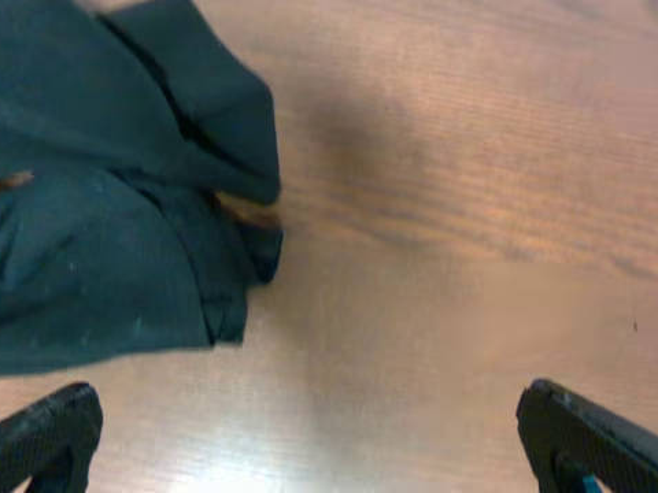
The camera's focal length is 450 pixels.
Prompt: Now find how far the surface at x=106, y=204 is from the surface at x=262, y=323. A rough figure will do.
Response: About 121 millimetres

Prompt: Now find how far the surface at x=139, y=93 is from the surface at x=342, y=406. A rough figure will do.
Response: About 230 millimetres

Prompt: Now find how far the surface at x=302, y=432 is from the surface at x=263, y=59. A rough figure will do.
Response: About 271 millimetres

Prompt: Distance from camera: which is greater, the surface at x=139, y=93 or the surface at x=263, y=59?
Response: The surface at x=263, y=59

